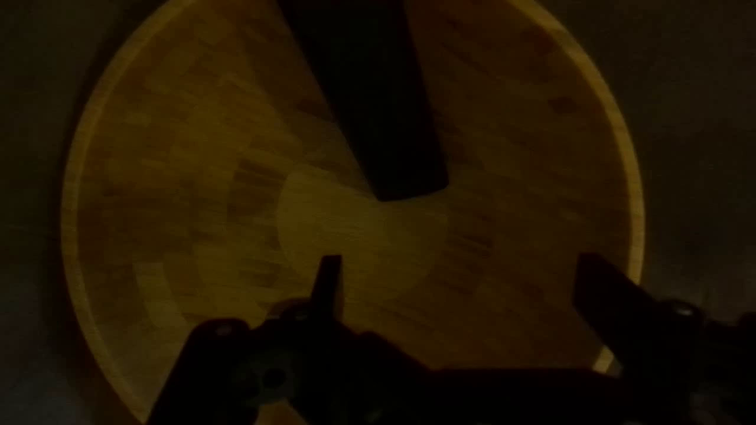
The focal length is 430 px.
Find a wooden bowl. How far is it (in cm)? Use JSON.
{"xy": [348, 236], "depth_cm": 33.3}
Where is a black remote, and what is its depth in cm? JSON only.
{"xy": [378, 105], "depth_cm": 25.5}
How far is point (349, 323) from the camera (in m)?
0.320
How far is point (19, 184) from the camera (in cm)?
19.9
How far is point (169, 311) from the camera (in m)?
0.255
